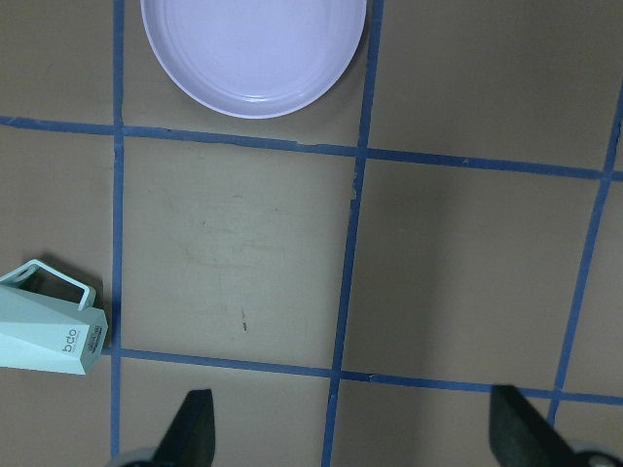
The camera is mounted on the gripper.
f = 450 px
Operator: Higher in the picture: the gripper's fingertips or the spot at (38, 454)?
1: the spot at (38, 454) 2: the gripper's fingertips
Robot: 2
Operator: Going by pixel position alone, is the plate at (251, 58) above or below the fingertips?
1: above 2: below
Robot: 1
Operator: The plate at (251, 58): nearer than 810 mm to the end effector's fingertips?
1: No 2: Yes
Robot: 2
